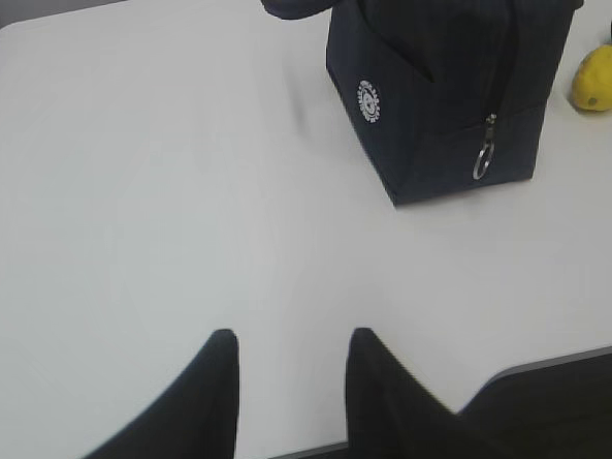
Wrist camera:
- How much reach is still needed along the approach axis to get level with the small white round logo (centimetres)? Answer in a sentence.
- The small white round logo is 32 centimetres ahead.
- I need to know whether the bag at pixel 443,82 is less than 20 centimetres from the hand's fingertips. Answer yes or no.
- no
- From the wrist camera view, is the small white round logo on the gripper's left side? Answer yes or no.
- no
